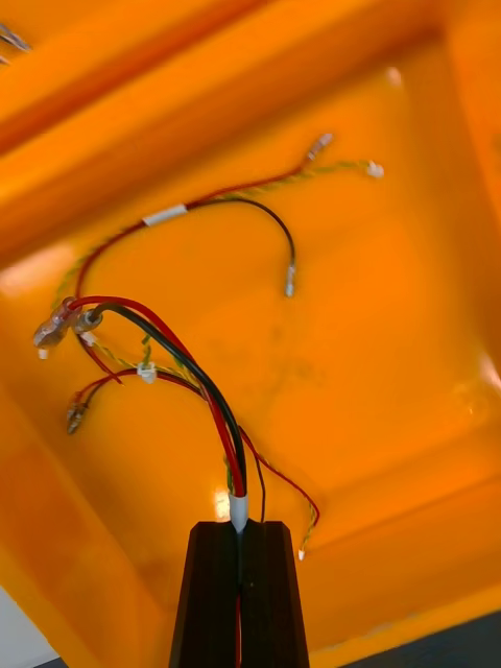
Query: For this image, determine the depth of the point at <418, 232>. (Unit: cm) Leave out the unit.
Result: 22.7
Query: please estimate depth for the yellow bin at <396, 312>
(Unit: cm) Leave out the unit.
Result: 24.0
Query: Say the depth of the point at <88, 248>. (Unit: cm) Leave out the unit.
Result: 22.5
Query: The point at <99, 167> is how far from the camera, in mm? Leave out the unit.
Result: 170
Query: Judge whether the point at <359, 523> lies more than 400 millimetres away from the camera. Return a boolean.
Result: False
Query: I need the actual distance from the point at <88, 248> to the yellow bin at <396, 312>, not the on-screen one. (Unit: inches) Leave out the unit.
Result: 7.0
